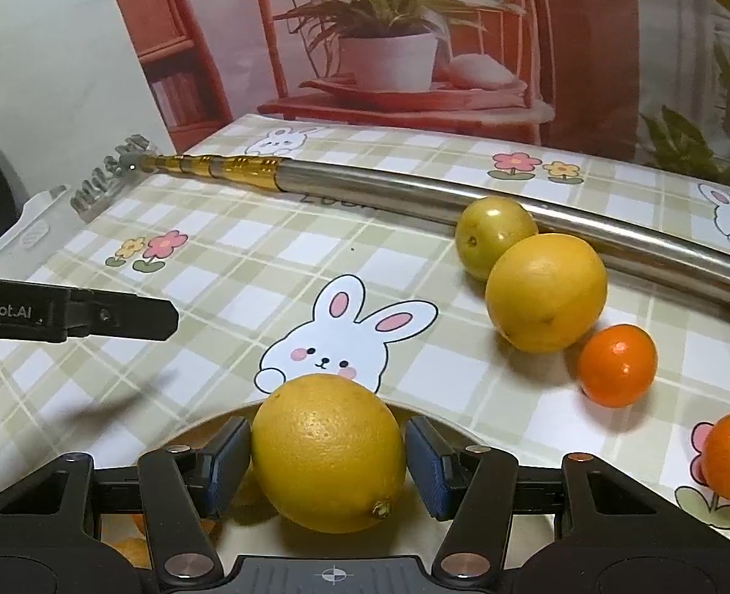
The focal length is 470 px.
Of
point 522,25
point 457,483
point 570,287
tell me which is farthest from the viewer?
point 522,25

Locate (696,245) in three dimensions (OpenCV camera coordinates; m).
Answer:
(0.185, -0.030, 0.213)

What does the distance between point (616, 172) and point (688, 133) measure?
24.4 centimetres

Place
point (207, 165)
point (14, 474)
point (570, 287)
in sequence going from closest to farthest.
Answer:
point (570, 287) → point (14, 474) → point (207, 165)

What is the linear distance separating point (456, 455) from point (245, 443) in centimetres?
5.9

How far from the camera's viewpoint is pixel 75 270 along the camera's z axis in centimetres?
37.9

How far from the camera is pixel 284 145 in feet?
1.567

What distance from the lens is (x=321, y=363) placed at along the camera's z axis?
0.796ft

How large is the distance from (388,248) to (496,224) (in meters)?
0.088

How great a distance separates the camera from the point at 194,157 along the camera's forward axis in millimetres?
457

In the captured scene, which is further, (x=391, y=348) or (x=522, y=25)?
(x=522, y=25)

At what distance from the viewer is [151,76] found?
765 millimetres

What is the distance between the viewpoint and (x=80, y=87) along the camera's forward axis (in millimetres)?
1071

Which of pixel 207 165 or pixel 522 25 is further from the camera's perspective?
pixel 522 25

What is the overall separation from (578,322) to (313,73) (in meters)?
0.598

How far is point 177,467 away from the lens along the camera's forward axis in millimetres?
87

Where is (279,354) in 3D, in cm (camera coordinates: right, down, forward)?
(-4.7, 3.1, 25.4)

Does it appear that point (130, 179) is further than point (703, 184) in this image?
Yes

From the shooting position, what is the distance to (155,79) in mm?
770

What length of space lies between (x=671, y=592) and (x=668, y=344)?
0.656 feet

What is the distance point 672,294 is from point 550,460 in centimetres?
13.1

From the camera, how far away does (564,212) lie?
255mm

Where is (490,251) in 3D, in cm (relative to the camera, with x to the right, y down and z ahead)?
(6.5, -2.4, 23.7)
